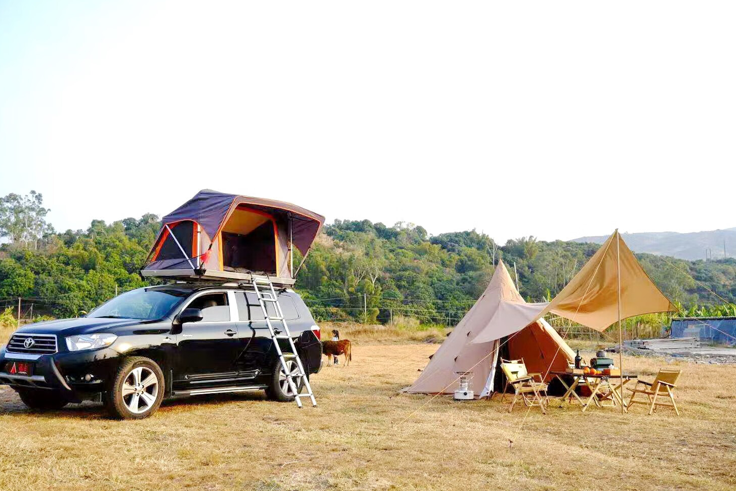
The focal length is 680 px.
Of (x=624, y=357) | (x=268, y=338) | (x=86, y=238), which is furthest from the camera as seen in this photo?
(x=86, y=238)

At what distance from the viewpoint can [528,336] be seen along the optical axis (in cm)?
1374

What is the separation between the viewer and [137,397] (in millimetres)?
8777

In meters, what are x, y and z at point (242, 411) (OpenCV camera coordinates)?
(-1.82, 2.39, 9.82)

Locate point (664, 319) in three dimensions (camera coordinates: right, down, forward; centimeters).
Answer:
(1413, 355, 3241)

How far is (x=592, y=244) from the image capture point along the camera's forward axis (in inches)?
2594

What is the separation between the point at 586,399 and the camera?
39.9 feet

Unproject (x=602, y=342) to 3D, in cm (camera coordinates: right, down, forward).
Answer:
(986, 409, 2857)

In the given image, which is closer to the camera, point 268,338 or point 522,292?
point 268,338

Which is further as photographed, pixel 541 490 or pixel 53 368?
pixel 53 368

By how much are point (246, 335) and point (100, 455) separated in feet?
12.4

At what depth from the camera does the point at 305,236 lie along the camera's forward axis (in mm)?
12605

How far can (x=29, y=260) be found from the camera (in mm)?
41194

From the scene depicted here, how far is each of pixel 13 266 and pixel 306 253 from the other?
33436 millimetres

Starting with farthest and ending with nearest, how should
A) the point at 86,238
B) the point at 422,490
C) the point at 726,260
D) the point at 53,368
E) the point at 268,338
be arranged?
1. the point at 726,260
2. the point at 86,238
3. the point at 268,338
4. the point at 53,368
5. the point at 422,490

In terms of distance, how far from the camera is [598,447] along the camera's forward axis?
307 inches

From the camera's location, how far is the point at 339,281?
162 ft

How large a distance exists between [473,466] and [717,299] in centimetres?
5205

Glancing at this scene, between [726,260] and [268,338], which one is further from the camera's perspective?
[726,260]

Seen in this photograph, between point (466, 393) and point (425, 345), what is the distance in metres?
17.2

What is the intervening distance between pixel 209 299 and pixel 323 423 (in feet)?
8.79

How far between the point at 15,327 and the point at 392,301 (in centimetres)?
2193

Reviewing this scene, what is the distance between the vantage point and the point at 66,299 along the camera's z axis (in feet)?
117
